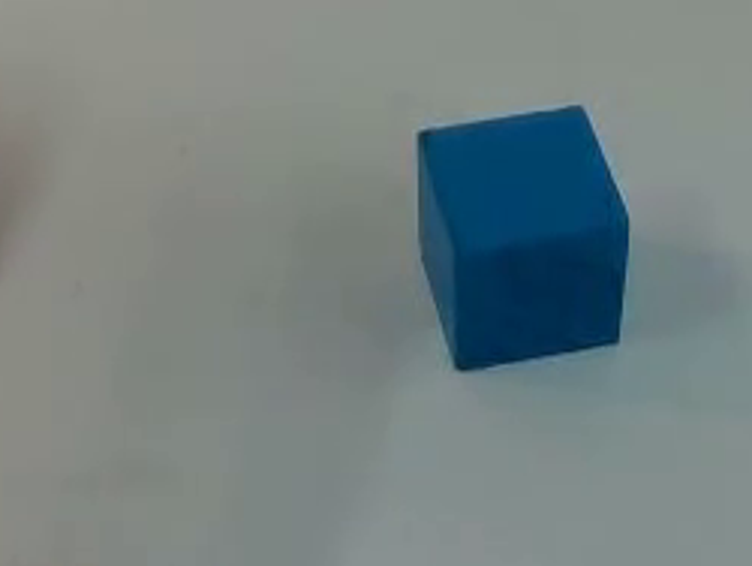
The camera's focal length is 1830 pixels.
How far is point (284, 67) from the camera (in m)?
0.612
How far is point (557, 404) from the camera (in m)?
0.515
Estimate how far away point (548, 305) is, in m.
0.509
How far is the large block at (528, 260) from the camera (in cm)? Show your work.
Actual size ≈ 6.8 cm
Opposite edges: (505, 118), (544, 356)
Size in pixels = √((544 - 505)² + (356 - 118)²) = 241 px
Distance from the camera = focal length × actual size / size in pixels = 1830 × 6.8 / 241 = 51.6 cm
